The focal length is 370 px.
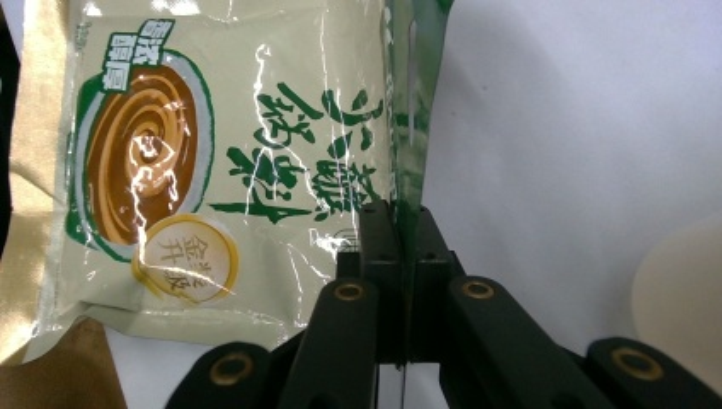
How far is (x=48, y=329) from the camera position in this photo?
0.12 metres

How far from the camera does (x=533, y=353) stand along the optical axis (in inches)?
2.11

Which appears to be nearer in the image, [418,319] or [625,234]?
[418,319]

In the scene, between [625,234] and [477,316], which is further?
[625,234]

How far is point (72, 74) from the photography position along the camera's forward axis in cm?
12.8

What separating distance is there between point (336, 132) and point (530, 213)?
0.214 ft

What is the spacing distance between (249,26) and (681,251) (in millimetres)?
155

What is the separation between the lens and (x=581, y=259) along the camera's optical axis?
0.11m

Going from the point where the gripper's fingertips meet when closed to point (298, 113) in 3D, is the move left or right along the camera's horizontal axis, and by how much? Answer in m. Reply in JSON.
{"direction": "left", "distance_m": 0.029}

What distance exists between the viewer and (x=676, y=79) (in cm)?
11.2

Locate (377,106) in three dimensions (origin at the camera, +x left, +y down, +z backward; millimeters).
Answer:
(-6, -32, -122)

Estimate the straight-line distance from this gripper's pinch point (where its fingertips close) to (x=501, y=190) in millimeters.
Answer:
36

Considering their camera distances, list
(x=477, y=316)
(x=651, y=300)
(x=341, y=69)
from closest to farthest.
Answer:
(x=477, y=316)
(x=651, y=300)
(x=341, y=69)

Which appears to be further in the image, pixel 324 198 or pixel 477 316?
pixel 324 198

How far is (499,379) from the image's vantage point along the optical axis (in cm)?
5.0

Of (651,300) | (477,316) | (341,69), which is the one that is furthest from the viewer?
(341,69)

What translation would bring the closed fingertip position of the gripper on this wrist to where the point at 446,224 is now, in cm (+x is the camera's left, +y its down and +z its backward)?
(-1.8, -0.1, -0.2)

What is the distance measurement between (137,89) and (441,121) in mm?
100

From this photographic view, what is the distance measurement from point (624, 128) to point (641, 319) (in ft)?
0.18

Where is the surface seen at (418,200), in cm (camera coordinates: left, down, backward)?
(-1.2, -0.1, -7.9)

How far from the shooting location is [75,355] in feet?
0.39

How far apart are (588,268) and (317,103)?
9.7cm

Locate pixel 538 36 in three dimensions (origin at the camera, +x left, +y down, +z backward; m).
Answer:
(-0.058, -0.055, -0.120)

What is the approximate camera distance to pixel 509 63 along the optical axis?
0.393ft

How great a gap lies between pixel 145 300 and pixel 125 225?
0.94 inches

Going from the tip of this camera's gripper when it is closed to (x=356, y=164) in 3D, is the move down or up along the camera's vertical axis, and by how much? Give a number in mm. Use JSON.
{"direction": "up", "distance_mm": 19}

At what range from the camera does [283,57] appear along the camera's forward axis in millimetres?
129
